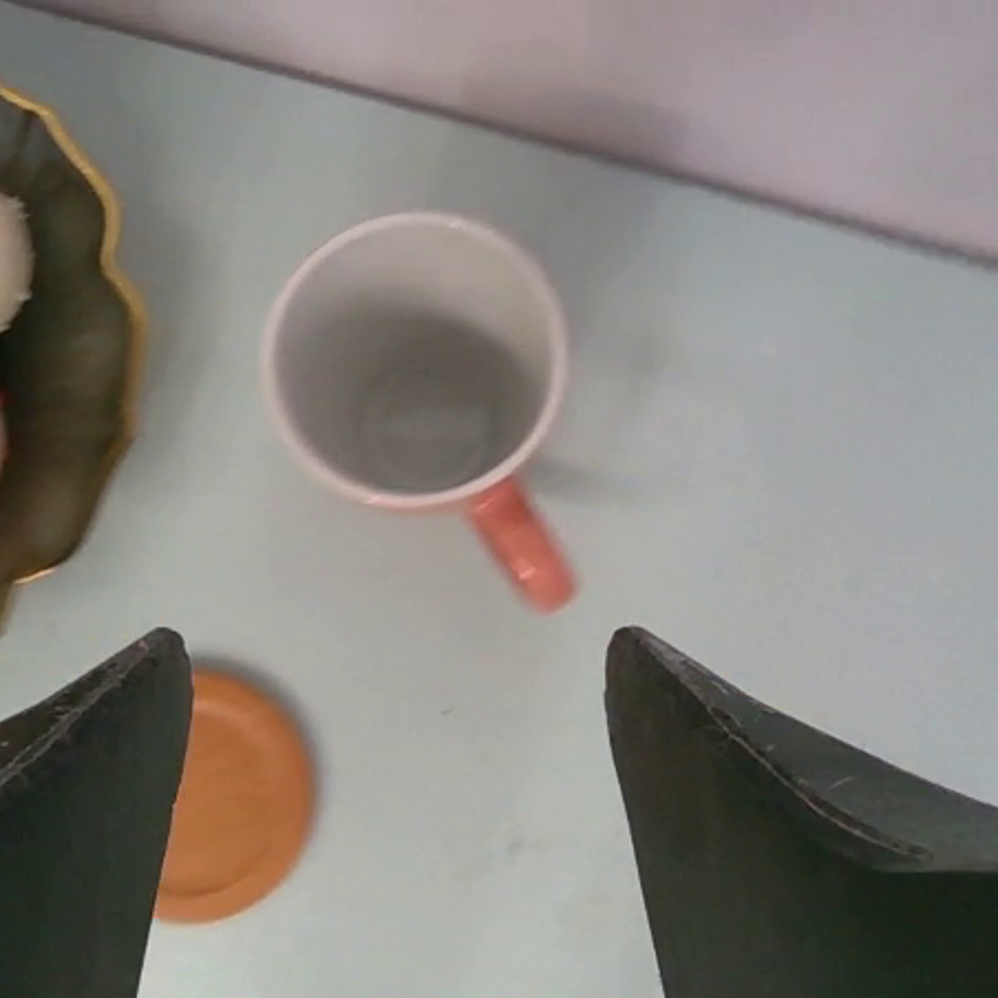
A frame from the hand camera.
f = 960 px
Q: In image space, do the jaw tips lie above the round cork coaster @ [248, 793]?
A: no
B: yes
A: B
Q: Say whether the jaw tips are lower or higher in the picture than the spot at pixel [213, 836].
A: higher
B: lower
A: A
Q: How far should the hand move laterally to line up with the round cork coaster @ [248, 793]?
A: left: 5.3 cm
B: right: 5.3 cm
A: A
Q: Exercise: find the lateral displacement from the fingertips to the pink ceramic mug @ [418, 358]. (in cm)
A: Right: 0.9 cm
